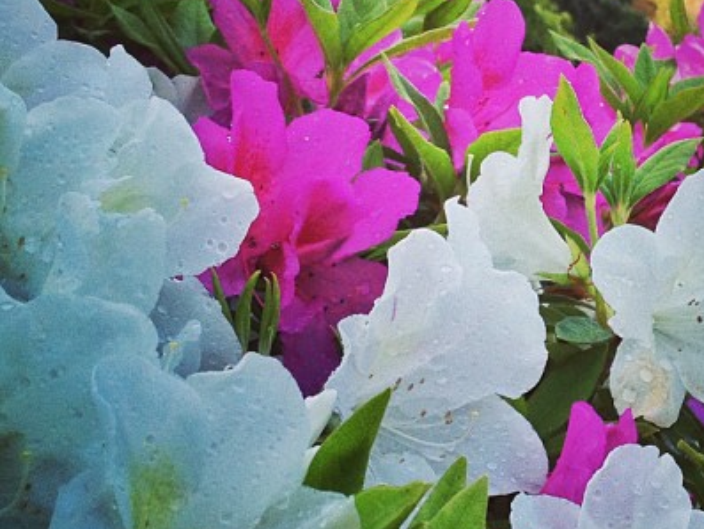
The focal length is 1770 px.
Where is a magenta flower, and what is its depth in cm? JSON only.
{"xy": [305, 212], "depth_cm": 44.7}
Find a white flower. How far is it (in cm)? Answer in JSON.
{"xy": [206, 526], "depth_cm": 41.8}
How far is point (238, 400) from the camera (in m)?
0.42
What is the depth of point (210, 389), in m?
0.42
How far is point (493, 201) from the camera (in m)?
0.45
